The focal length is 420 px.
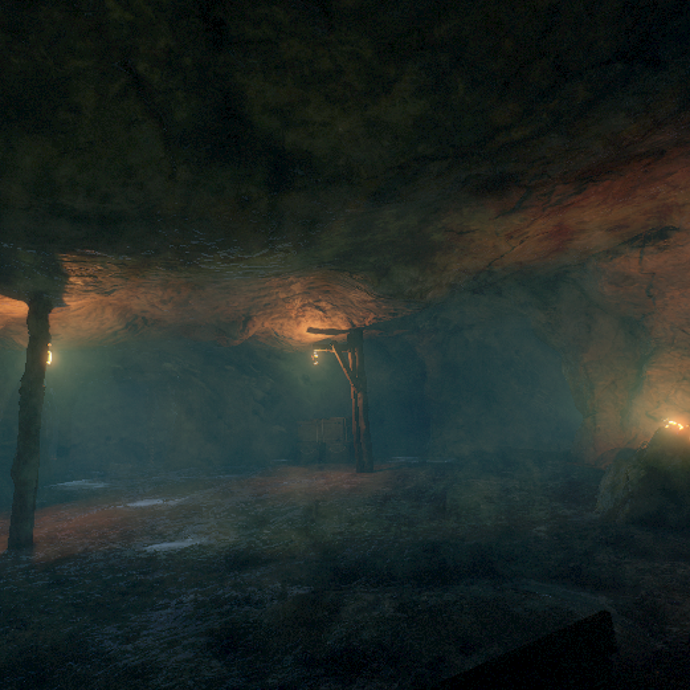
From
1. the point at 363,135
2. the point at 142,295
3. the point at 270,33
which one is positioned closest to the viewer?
the point at 270,33

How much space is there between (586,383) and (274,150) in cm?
1064

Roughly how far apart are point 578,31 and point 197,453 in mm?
19775

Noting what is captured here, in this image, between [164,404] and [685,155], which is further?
[164,404]

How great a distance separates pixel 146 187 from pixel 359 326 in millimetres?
9724

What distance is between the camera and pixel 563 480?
33.9ft

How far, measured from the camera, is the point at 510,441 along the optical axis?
1726 centimetres

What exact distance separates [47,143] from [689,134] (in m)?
7.16

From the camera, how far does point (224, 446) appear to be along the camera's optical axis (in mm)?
20203

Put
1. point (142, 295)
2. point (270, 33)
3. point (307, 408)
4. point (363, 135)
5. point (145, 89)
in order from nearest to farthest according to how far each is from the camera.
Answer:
point (270, 33), point (145, 89), point (363, 135), point (142, 295), point (307, 408)

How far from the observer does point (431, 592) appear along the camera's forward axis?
15.0ft

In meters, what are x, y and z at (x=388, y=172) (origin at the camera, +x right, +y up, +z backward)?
(0.54, 2.14, -5.12)

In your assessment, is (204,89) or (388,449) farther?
(388,449)

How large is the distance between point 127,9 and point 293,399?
19.9m

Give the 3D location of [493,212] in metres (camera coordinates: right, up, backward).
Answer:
(2.42, 2.16, -6.74)

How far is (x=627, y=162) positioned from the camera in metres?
5.51

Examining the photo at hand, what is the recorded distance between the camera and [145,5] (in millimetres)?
2937

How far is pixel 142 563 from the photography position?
6356mm

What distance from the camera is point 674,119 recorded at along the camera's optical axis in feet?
14.7

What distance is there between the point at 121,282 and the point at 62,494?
9195 millimetres

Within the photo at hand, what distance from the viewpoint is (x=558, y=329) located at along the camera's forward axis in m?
12.0

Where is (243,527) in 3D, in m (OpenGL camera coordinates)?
(-1.92, -3.42, -8.27)

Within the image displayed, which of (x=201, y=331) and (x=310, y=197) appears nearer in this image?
(x=310, y=197)
